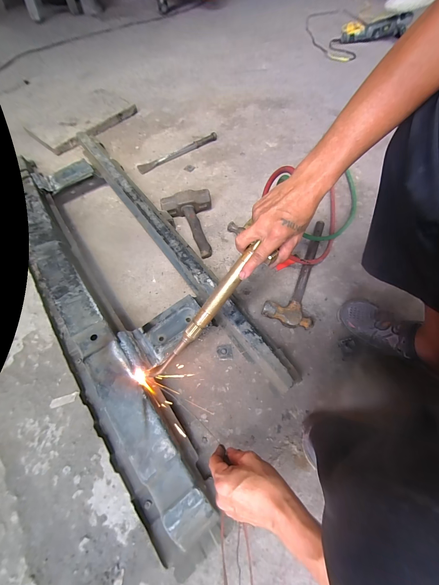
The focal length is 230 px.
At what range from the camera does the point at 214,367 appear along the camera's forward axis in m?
0.533

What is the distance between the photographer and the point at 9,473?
45.4 cm

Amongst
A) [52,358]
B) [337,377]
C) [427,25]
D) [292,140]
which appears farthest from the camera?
[292,140]

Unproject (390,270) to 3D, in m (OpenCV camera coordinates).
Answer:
(0.315, -0.041, 0.431)

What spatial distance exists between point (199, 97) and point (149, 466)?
1.466 m

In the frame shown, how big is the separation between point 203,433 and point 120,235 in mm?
606

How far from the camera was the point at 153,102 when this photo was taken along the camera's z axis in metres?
1.154

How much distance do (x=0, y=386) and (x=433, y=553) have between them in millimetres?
736

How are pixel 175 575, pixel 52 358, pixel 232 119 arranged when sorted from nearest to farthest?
1. pixel 175 575
2. pixel 52 358
3. pixel 232 119

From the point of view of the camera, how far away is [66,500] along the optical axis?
0.431 metres

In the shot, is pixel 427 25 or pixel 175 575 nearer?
pixel 427 25

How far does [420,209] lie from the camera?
29.2 centimetres

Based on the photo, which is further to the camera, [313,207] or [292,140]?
[292,140]

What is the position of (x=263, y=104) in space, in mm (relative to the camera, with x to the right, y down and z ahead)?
(209, -886, 1105)

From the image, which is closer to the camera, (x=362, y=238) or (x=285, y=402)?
(x=285, y=402)

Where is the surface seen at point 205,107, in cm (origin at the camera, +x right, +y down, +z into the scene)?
(-6.6, -88.0, 111.5)

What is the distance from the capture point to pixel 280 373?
455mm

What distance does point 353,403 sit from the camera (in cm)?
46.9

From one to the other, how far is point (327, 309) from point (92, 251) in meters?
0.691

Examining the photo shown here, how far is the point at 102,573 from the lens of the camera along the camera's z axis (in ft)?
1.264

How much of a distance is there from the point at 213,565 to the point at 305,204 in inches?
22.45

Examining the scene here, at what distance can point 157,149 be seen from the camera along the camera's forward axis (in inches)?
38.25

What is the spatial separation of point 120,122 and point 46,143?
0.320m
